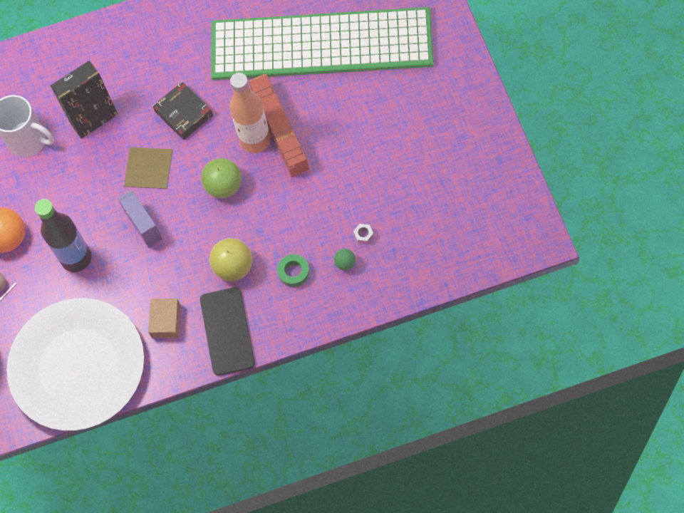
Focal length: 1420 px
Operator: Depth of the bottle at pixel column 63, row 237 from the viewer? Round it. Tell me briefly.
Robot: The estimated depth of the bottle at pixel column 63, row 237 from the camera is 253cm.
Operator: Work out how far the tile at pixel column 148, row 167 is from the camera's viewpoint. Round it. Tell me briefly.
Robot: The depth of the tile at pixel column 148, row 167 is 273cm.
Operator: From the camera, how far is the box at pixel column 140, row 218? Round it. Tell me briefly.
Robot: The camera sees the box at pixel column 140, row 218 at a depth of 262cm.
Operator: Depth reading at the spot at pixel column 161, row 164? Round it. Tell me briefly.
Robot: The z-distance from the camera to the spot at pixel column 161, row 164 is 273cm.
Operator: Where along the depth axis is the spot at pixel column 182, row 121, counting from the camera? Round it. Tell me briefly.
Robot: The spot at pixel column 182, row 121 lies at roughly 274cm from the camera.
Operator: quick q: the spot at pixel column 246, row 270 under 100cm from the cam?
Robot: no
